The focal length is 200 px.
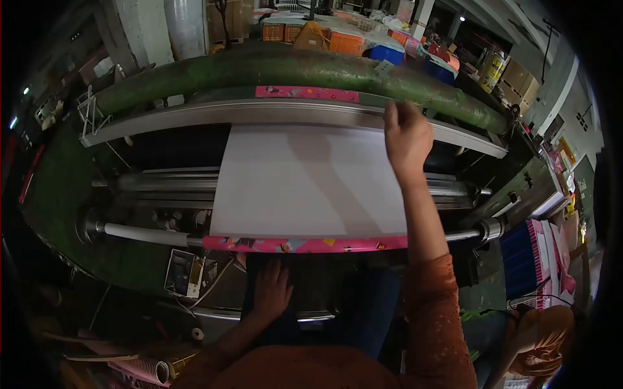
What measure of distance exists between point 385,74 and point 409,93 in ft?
0.22

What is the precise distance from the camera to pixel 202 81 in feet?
0.92

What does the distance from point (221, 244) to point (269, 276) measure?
6.86 inches

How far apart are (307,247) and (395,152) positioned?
22.2 cm

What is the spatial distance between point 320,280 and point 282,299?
1.488 ft

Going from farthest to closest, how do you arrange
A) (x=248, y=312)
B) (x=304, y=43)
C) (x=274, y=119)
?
(x=304, y=43) → (x=248, y=312) → (x=274, y=119)

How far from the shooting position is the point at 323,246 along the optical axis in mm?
357

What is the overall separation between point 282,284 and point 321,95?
770 mm

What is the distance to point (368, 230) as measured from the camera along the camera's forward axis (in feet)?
1.35

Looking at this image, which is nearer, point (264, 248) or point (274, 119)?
point (274, 119)

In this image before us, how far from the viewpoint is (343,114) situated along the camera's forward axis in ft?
1.03

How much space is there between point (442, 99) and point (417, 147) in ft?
0.74

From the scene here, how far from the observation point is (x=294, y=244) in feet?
1.17

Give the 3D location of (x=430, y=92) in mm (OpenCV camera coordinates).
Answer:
(260, -219, 308)

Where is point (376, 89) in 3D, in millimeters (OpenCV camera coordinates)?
(132, -204, 316)

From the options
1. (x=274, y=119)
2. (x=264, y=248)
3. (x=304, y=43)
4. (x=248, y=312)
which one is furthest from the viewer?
(x=304, y=43)

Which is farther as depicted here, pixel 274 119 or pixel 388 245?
pixel 388 245

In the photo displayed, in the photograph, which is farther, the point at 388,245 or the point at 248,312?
the point at 248,312

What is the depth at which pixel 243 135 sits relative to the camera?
479 millimetres

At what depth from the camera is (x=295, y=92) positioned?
2.606ft

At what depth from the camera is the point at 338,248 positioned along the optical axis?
360 millimetres

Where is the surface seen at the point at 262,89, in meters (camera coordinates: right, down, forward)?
(-0.191, -0.488, 0.781)

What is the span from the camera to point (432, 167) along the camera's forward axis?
57.5cm
